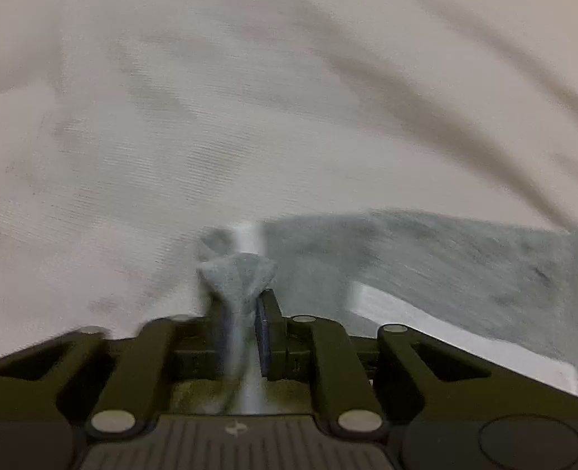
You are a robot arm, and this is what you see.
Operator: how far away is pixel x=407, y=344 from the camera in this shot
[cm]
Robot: 8.4 centimeters
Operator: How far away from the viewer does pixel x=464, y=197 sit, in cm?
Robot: 16.3 centimeters
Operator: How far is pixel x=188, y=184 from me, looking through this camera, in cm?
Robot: 18.0 centimeters
